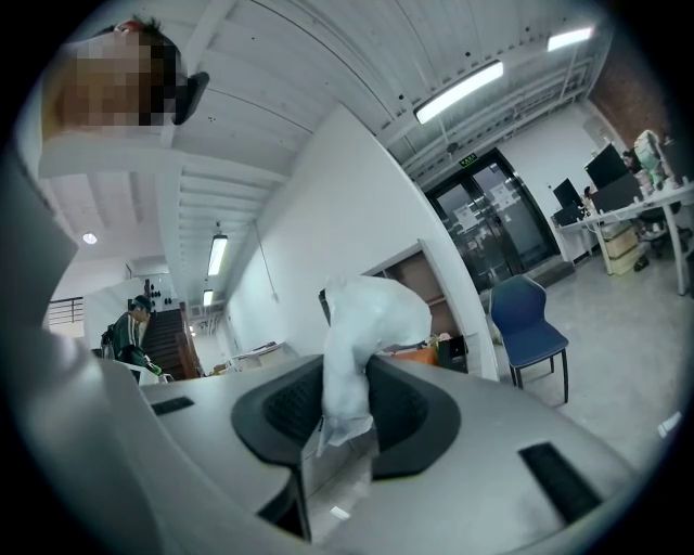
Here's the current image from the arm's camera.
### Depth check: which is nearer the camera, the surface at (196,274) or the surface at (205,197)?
The surface at (205,197).

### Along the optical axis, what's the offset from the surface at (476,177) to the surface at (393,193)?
Around -1.53 m.

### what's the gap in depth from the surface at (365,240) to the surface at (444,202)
Around 1.88 m.

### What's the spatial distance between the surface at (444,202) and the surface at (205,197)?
Around 4.11 m.

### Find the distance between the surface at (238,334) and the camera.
Around 3.80 m.

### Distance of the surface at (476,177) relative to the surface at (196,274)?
Around 6.23 m.

